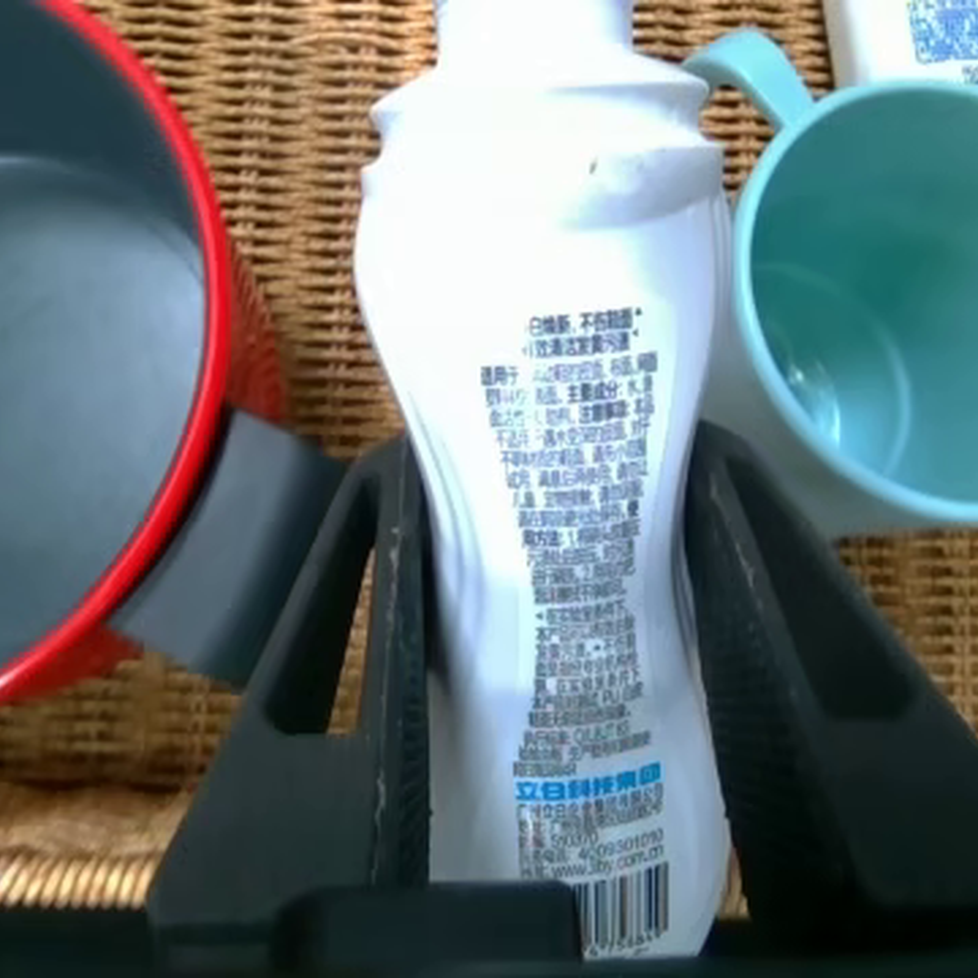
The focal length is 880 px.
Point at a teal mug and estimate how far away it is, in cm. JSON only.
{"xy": [954, 300], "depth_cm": 19.7}
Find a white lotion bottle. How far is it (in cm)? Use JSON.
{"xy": [560, 517], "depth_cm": 10.3}
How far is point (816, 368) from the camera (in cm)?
22.7
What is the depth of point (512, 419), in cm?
10.1
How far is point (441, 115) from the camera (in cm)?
9.8
